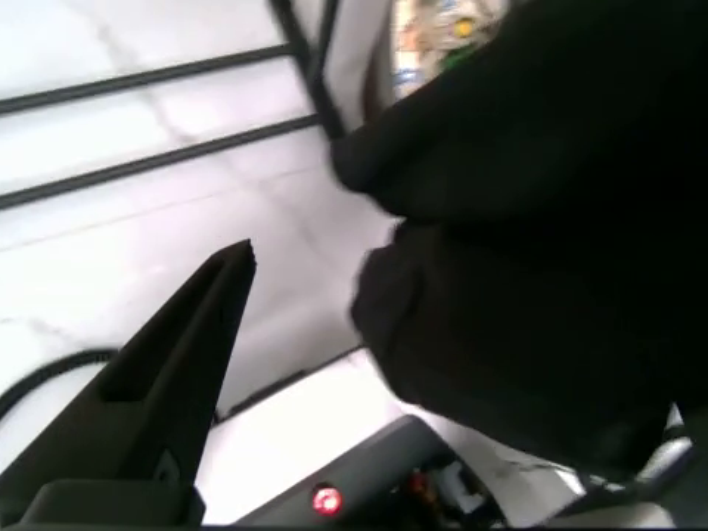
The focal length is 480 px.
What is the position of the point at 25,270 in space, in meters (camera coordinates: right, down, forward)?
(-0.454, 0.007, 0.707)

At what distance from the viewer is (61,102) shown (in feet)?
2.542

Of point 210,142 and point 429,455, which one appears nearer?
point 429,455

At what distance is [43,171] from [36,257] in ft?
0.430

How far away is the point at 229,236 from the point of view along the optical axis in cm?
77.6

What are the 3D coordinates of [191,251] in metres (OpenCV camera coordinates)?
(-0.247, -0.021, 0.760)

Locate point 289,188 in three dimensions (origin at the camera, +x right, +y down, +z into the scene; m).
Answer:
(-0.105, -0.130, 0.819)

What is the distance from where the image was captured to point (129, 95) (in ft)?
2.629

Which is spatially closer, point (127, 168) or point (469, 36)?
point (469, 36)

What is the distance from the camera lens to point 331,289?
79.1cm

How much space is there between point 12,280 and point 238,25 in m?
0.549

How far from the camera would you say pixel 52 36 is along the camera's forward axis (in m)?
0.801

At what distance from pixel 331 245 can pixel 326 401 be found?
0.352 m

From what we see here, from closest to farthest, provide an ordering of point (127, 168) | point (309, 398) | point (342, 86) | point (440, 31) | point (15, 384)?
point (440, 31), point (309, 398), point (15, 384), point (127, 168), point (342, 86)

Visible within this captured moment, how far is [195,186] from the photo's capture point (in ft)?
2.583

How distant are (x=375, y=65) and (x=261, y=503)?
2.092 ft

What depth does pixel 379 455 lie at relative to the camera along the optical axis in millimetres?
506

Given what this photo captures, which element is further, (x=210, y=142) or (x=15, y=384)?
(x=210, y=142)

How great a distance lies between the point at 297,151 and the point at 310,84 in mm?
122

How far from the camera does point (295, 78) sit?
0.871 metres

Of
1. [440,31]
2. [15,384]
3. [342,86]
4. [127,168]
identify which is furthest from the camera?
[342,86]

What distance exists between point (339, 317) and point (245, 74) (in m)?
0.455

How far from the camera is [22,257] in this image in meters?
0.710
